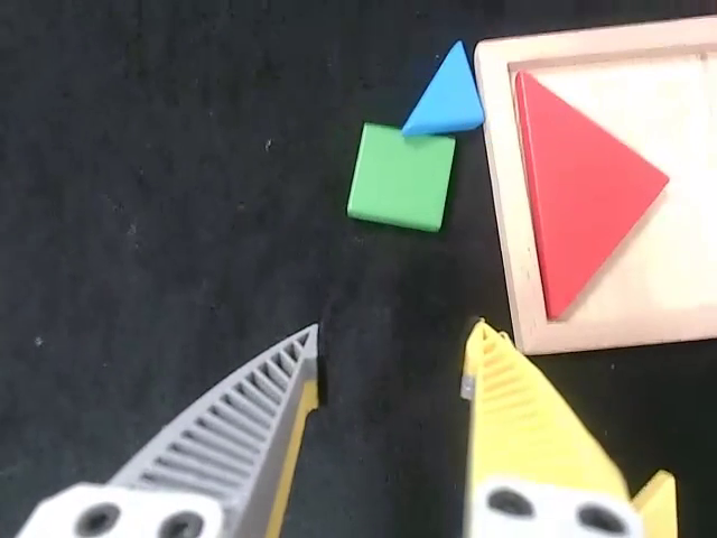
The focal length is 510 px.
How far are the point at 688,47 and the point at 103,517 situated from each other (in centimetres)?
24.0

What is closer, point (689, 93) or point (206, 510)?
point (206, 510)

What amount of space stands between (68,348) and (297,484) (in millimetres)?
99

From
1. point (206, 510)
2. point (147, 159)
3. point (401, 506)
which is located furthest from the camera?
point (147, 159)

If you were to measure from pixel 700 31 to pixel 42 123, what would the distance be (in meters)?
0.26

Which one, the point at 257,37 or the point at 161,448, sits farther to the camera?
the point at 257,37

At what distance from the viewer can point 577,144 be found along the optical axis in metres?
0.19

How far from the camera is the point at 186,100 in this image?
205 millimetres

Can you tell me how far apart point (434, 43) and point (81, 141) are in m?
0.15

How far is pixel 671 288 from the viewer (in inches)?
7.32

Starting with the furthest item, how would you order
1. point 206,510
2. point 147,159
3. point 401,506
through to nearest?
point 147,159
point 401,506
point 206,510

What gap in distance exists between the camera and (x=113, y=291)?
0.20m

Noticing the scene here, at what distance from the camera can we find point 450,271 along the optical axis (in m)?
0.19

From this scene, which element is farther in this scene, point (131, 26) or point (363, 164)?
point (131, 26)

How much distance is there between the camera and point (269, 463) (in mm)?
89

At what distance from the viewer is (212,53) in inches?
8.16

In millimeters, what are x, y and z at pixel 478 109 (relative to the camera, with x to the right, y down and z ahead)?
(50, -58, 193)

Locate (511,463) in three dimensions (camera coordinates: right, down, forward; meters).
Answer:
(0.028, 0.034, 0.087)

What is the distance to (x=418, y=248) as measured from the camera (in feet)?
0.63

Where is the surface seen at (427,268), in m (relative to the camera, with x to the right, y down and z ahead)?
(0.030, 0.002, 0.191)

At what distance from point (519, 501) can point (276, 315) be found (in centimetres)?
12.8

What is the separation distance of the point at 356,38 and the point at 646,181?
0.401ft

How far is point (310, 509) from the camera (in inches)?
7.12
